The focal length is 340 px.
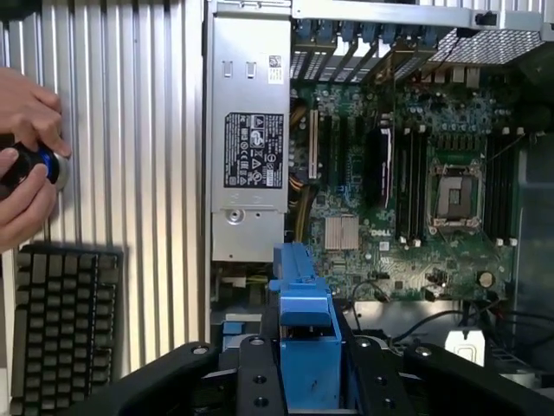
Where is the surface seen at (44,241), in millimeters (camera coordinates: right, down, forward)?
(-312, 40, 453)

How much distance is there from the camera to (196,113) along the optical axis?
1.504 feet

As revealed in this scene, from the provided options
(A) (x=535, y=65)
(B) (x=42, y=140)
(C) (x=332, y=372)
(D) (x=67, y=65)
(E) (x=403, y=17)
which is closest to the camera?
(C) (x=332, y=372)

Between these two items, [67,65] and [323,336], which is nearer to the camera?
[323,336]

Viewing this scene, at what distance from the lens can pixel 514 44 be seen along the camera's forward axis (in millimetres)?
339

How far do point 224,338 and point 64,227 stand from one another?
0.293 metres

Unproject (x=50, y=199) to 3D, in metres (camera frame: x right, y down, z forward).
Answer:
(-0.277, -0.015, 0.414)

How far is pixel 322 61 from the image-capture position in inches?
14.45

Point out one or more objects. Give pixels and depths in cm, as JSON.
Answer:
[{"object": "keyboard", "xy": [61, 329], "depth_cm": 43.1}]

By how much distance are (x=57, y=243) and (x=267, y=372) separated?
1.534 feet

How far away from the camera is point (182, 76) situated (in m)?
0.453

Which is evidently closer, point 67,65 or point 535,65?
point 535,65

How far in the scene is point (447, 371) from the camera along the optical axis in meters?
0.090

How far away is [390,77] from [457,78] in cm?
10.8

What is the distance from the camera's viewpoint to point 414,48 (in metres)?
0.336

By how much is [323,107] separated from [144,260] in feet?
1.034

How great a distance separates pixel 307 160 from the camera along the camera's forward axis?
439mm

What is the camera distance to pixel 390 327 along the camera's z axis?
47.5cm
